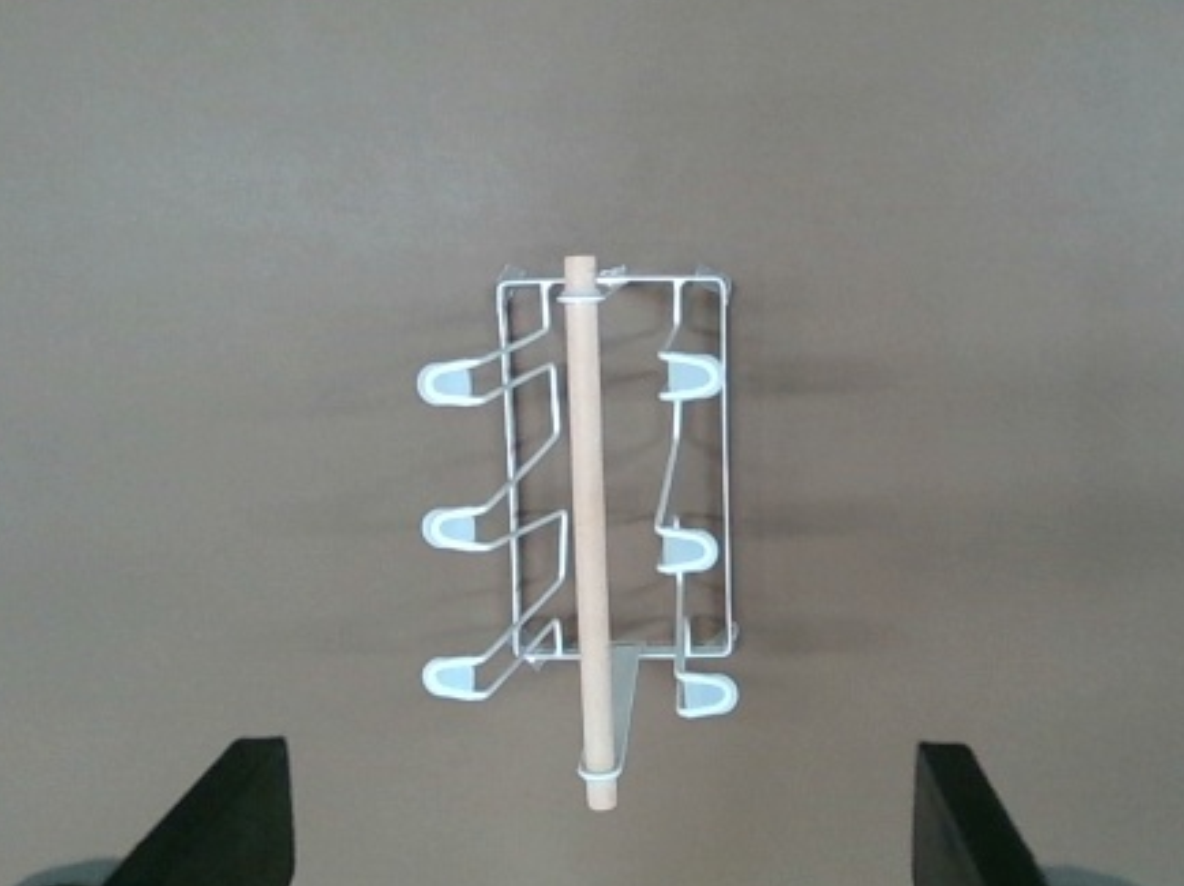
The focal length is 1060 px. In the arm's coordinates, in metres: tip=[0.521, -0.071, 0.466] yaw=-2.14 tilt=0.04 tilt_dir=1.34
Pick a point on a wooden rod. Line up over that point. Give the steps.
Wooden rod: at (579, 271)
Where the gripper would land: (681, 433)
Error right in the picture ≈ -0.037 m
Error up in the picture ≈ 0.091 m
Picture right, in the arm's axes = (cos(yaw), sin(yaw)) = (cos(-2.14), sin(-2.14)) = (-0.539, -0.842)
Picture up, in the arm's axes = (-sin(yaw), cos(yaw)) = (0.842, -0.539)
Move = error right · picture right + error up · picture up = -0.037 · (-0.539, -0.842) + 0.091 · (0.842, -0.539) = (0.097, -0.018) m
Target = tip + move = (0.521, -0.071) + (0.097, -0.018) = (0.618, -0.089) m
Length of the move = √(0.097² + (-0.018)²) = 0.099 m
Lined up to begin with (within 0.02 m)? 0.099 ≥ 0.02, so no
